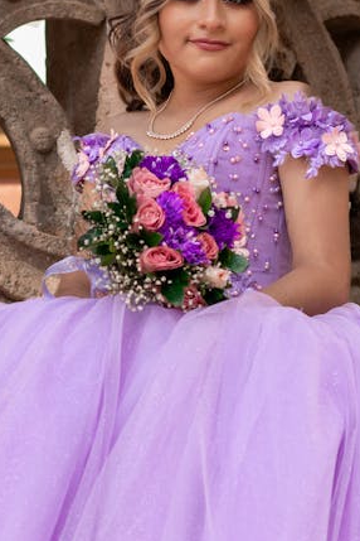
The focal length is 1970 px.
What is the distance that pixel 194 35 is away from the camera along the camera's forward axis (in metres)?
3.84

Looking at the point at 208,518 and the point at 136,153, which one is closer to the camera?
the point at 208,518

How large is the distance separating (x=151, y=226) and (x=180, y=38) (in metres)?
0.70

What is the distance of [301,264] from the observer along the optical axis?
143 inches

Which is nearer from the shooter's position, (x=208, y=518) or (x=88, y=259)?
(x=208, y=518)

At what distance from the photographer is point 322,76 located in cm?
443

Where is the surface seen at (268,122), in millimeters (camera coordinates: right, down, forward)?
(168, -279, 3732)

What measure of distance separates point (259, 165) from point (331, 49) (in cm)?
78

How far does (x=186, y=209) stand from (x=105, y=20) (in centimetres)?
100

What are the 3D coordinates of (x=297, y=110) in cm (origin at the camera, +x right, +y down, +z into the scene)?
(22, -30, 373)

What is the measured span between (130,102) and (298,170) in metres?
0.53

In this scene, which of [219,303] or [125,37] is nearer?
[219,303]

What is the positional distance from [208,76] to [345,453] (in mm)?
1106

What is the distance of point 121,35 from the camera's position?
408cm

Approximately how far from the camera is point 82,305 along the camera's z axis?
3.38 meters

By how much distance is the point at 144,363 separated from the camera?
10.4 ft

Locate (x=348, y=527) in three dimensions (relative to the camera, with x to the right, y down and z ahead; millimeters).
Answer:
(249, 380, 2931)

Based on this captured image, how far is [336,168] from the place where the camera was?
3.71 metres

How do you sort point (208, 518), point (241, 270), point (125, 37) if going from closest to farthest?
point (208, 518), point (241, 270), point (125, 37)

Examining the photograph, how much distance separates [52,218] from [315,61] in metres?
0.73

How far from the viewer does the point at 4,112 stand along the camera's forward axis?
412 cm

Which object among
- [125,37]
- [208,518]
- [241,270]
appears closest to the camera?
[208,518]

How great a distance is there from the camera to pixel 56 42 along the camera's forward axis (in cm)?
435
